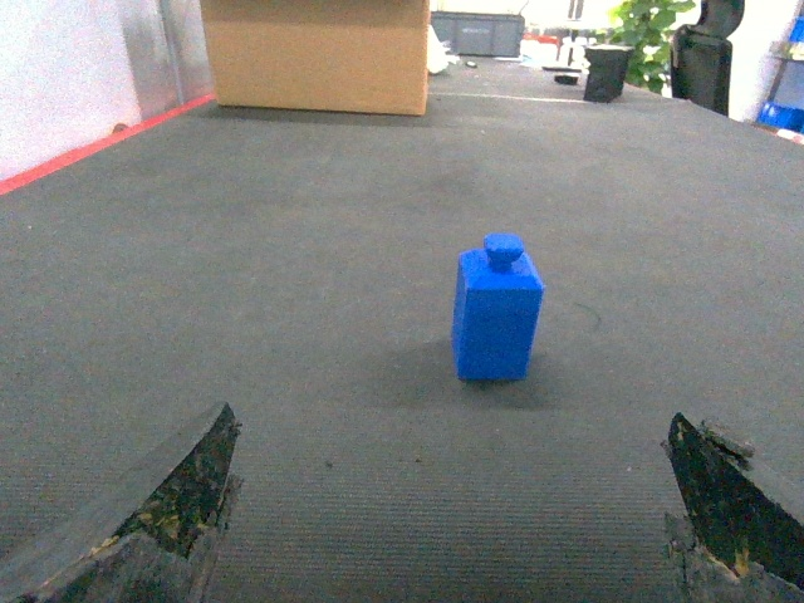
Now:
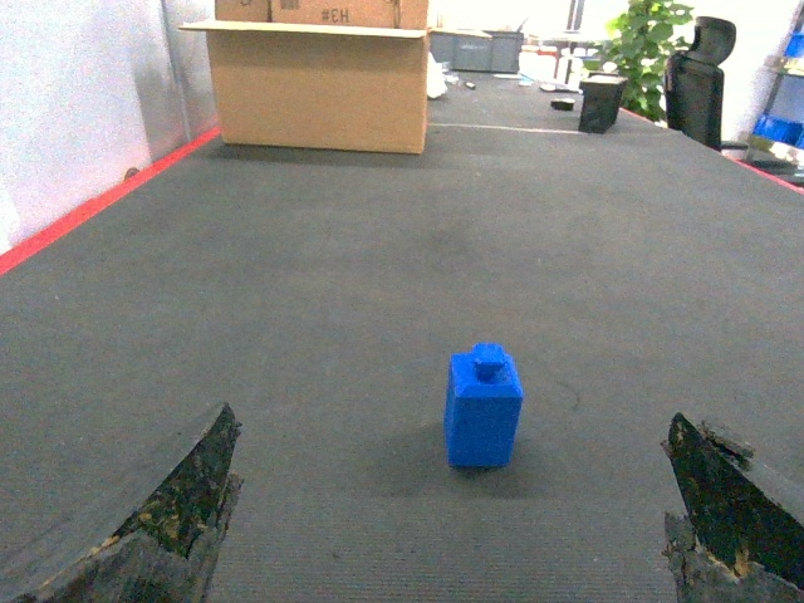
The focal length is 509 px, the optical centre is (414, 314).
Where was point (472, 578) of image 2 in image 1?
[488, 486]
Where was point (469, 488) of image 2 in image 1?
[481, 399]
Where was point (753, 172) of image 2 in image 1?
[767, 134]
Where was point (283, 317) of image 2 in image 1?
[275, 246]
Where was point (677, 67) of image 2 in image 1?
[683, 42]
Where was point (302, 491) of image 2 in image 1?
[291, 401]
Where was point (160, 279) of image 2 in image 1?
[143, 213]
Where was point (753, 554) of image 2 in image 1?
on the gripper
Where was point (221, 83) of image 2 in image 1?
[214, 38]
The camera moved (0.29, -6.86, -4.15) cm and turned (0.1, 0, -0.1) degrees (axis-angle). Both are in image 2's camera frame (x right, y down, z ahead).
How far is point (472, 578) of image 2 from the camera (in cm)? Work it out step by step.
Same point in image 1: (488, 486)
Lens distortion: small
With the camera's turn undone = (488, 486) rotated by (-0.1, 0, 0.1) degrees = (488, 487)
Parallax in y = 487 − 578 = -91 px
Pixels from centre = 487 − 314 = 173 px
Depth = (focal length × move down − pixels from centre × move ahead) ÷ parallax = (509 × (-6.86) − 173 × (-4.15)) ÷ (-91) = (-3491.74 − (-717.95)) ÷ (-91) = -2773.79 ÷ (-91) = 30.5 cm
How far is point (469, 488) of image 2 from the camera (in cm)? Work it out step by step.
Same point in image 1: (481, 399)
Lens distortion: small
With the camera's turn undone = (481, 399) rotated by (-0.1, 0, 0.1) degrees = (481, 400)
Parallax in y = 400 − 488 = -88 px
Pixels from centre = 400 − 314 = 86 px
Depth = (focal length × move down − pixels from centre × move ahead) ÷ parallax = (509 × (-6.86) − 86 × (-4.15)) ÷ (-88) = (-3491.74 − (-356.9)) ÷ (-88) = -3134.84 ÷ (-88) = 35.6 cm
